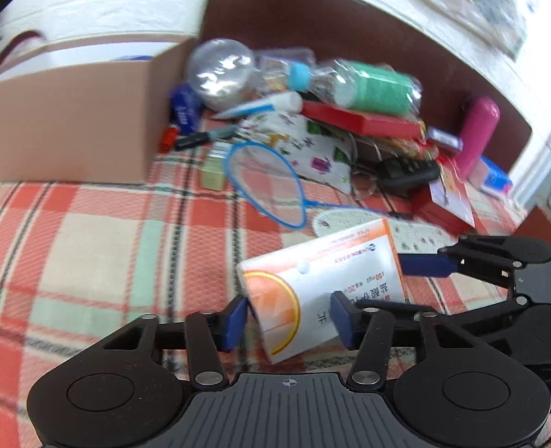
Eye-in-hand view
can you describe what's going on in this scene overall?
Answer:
a black gripper is working over a table covered with a checked cloth. a jumbled pile of plastic bottles, wrappers and other small items sits towards the back, and there's an open cardboard box at the upper left.
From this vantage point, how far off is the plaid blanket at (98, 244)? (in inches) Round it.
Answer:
7
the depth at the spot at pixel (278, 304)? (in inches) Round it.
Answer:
6
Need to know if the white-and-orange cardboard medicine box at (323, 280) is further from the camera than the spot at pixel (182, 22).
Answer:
no
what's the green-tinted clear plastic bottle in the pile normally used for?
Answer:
it's normally used for holding a drink such as water or soda.
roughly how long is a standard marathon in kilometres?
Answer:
about 42 km
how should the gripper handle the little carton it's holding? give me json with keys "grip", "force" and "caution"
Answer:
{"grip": "pinch it across two opposite sides", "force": "light", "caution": "thin card can crush or dent, so don't squeeze hard"}
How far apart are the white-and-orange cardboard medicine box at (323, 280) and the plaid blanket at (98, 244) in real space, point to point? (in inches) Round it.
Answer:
7
